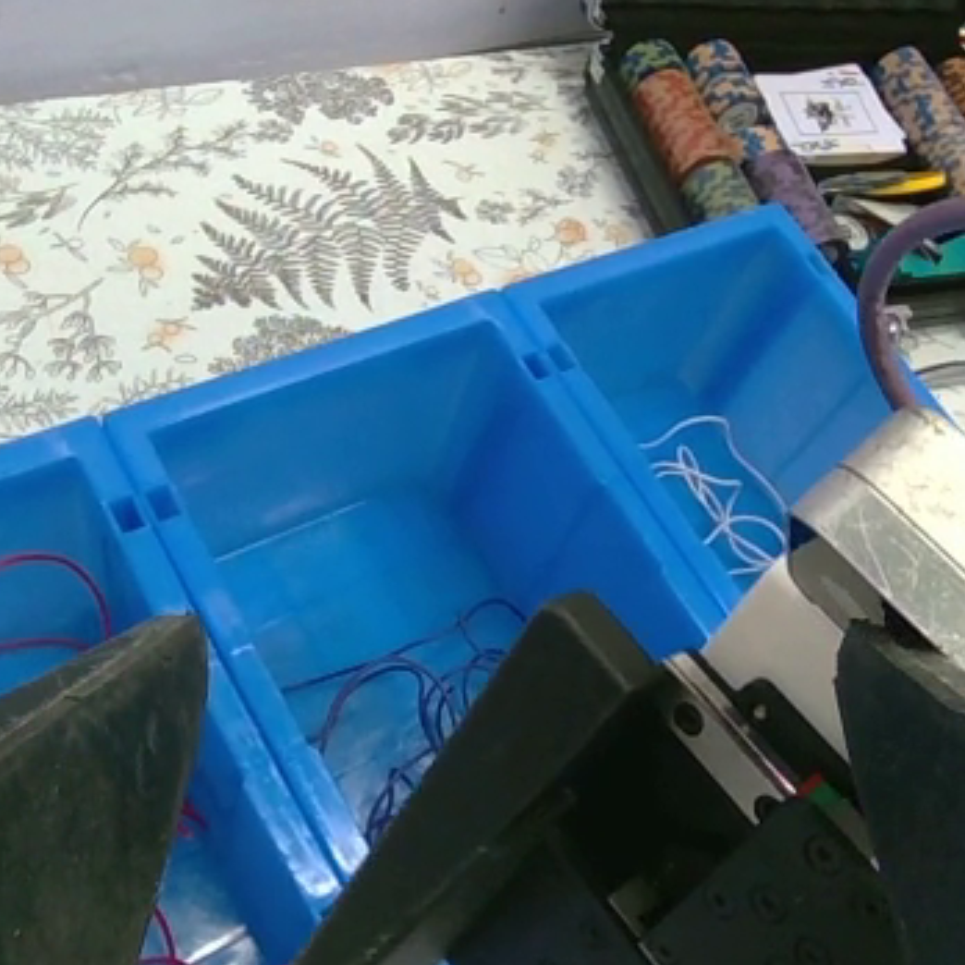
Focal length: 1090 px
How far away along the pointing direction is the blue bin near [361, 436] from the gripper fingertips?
209 millimetres.

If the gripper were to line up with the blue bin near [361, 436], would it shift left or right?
Left.

